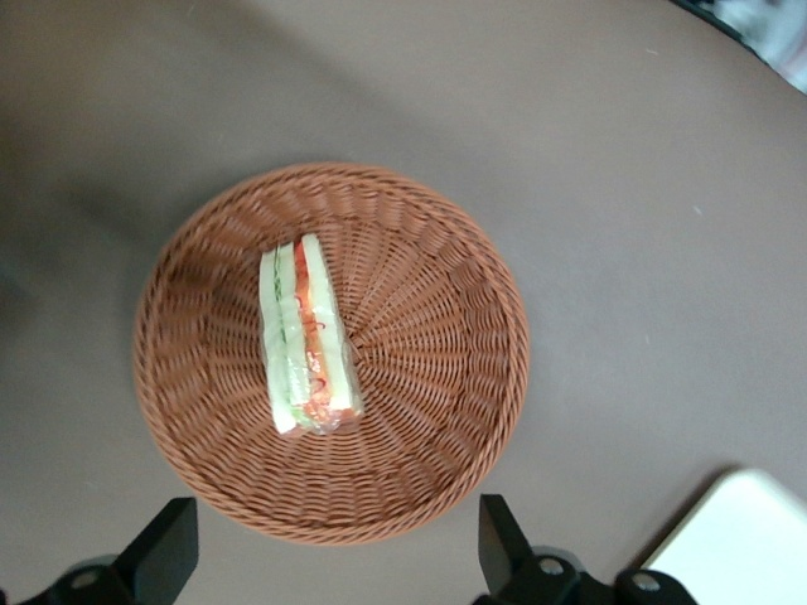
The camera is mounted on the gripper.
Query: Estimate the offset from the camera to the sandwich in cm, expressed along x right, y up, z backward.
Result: [-6.3, -1.8, -31.9]
